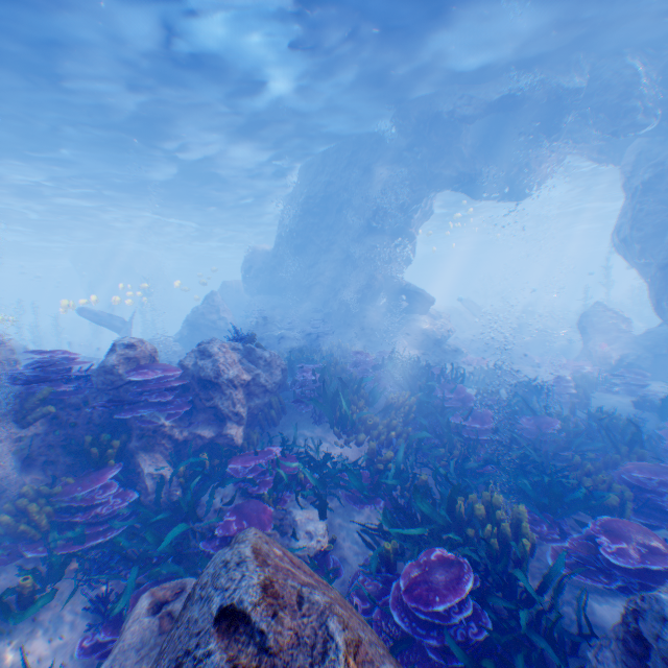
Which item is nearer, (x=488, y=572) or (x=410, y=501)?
(x=488, y=572)

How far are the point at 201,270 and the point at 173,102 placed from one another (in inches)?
2617

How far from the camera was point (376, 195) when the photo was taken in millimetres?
16859

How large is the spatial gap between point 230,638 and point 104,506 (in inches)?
182

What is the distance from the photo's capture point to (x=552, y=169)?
56.6 feet

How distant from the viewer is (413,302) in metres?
19.1

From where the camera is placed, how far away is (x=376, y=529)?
5504 mm

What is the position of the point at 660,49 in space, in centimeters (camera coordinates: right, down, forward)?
(1170, -1021, 1198)

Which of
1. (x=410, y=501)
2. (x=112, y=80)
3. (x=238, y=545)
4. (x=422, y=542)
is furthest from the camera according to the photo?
(x=112, y=80)

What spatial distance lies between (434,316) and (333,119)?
11662mm

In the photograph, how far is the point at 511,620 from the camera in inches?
151

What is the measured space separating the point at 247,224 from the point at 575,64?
1157 inches

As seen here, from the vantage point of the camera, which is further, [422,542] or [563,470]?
[563,470]

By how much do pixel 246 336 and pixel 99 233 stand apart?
1495 inches

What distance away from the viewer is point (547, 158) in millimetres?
16422

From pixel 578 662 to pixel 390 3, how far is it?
14.7m

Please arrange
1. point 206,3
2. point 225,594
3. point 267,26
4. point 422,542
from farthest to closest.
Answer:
point 267,26 → point 206,3 → point 422,542 → point 225,594

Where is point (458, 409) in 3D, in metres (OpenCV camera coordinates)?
(3.47, 2.10, 9.28)

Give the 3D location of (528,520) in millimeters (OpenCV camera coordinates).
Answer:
(3383, 3238, 5805)

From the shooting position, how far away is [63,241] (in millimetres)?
39375

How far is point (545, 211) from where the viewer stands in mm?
35438

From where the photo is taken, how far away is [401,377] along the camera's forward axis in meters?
11.2

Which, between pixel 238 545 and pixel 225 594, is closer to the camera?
pixel 225 594
